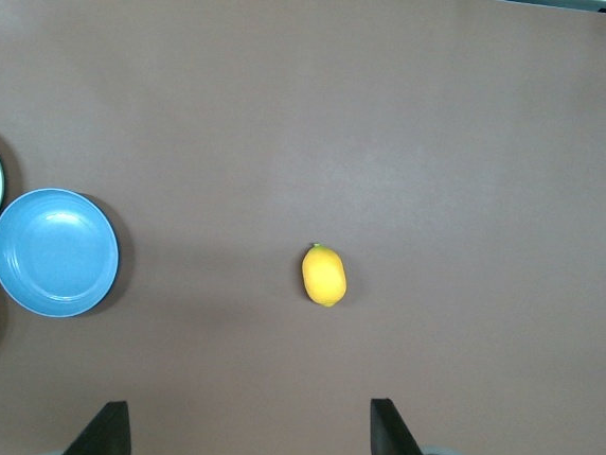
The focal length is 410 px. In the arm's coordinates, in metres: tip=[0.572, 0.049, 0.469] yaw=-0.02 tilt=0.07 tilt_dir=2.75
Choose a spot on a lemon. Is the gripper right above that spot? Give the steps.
Lemon: at (321, 265)
Spot straight below the gripper: (287, 267)
Gap right in the picture ≈ 0.049 m
Gap up in the picture ≈ 0.010 m
Picture right, in the arm's axes = (cos(yaw), sin(yaw)) = (cos(-0.02), sin(-0.02)) = (1.000, -0.020)
Picture up, in the arm's axes = (-sin(yaw), cos(yaw)) = (0.020, 1.000)
Move = gap right × picture right + gap up × picture up = 0.049 × (1.000, -0.020) + 0.010 × (0.020, 1.000) = (0.049, 0.009) m
Goal = tip + move = (0.572, 0.049) + (0.049, 0.009) = (0.621, 0.058) m
Length of the move = √(0.049² + 0.009²) = 0.050 m
Lined up (within 0.02 m)? 0.050 ≥ 0.02, so no
